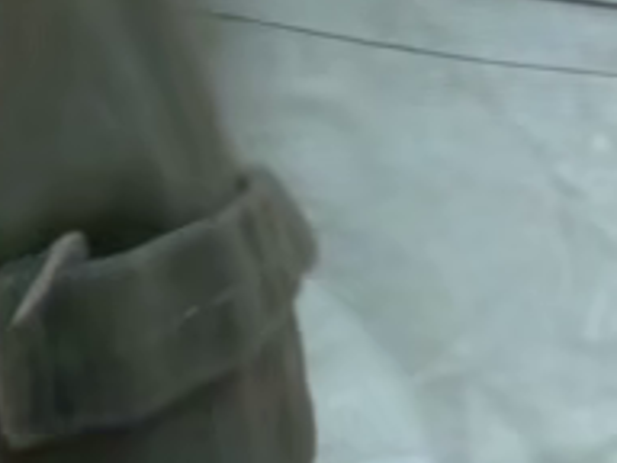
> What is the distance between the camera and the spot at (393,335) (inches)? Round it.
12 inches
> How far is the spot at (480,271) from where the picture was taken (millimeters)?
320 millimeters
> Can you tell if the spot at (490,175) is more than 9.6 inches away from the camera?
Yes
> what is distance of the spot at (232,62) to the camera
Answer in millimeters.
299 millimeters
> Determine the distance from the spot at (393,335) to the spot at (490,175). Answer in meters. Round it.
0.06 meters
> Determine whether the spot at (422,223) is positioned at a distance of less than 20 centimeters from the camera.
No
